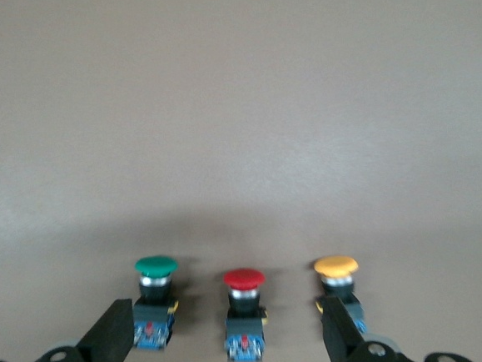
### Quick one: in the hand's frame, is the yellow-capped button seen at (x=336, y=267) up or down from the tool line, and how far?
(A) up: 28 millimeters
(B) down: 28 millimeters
(B)

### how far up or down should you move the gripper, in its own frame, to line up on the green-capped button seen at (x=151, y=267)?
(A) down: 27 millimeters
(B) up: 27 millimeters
(A)

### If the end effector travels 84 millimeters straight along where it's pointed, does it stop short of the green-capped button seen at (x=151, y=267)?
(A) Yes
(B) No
(A)

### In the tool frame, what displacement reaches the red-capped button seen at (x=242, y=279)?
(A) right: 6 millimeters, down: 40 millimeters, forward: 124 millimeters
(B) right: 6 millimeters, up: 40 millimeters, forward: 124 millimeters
(A)

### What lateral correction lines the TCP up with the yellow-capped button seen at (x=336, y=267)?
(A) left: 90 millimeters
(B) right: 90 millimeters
(B)

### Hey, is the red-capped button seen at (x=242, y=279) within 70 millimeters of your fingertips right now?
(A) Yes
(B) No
(B)

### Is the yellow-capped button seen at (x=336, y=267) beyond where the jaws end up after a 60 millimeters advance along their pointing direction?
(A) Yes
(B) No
(A)

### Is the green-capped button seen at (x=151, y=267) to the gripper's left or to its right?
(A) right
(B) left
(B)

